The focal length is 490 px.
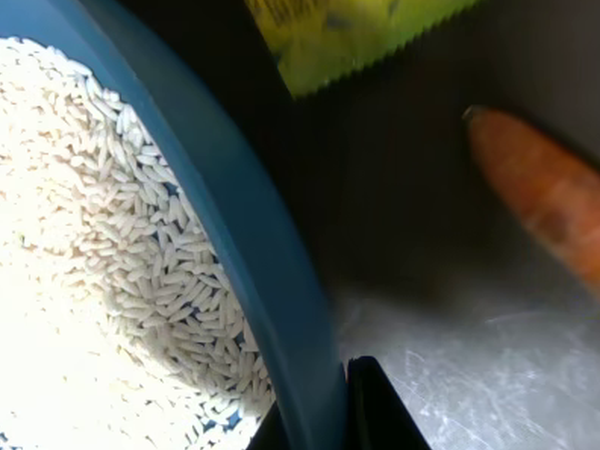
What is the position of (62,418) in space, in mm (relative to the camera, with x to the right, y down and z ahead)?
(-66, 54, 143)

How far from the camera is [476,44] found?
123mm

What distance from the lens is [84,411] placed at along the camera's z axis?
0.141 metres

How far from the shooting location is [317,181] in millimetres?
138

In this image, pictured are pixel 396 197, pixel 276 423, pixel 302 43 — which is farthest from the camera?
pixel 396 197

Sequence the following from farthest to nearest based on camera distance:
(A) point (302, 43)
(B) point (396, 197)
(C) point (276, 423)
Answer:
(B) point (396, 197) > (A) point (302, 43) > (C) point (276, 423)

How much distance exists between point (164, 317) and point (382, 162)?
2.75 inches

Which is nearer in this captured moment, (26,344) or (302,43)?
(302,43)

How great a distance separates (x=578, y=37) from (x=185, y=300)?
4.63 inches

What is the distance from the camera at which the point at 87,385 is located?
0.139 m

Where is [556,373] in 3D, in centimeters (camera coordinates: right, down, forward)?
(6.8, 3.9, 12.7)

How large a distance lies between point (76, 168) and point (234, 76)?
1.94 inches

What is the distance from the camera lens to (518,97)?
0.121m

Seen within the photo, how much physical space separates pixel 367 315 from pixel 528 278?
0.146 ft

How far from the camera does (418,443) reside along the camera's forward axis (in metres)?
0.064

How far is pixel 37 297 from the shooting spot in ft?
0.457

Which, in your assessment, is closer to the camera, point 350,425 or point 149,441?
point 350,425

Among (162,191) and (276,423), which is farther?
(162,191)

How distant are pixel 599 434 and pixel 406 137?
94 mm

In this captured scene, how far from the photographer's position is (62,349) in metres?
0.140

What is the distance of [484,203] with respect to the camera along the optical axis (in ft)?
0.416

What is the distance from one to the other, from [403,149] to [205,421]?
8.8 cm

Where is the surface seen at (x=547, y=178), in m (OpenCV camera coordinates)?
(0.056, -0.011, 0.106)
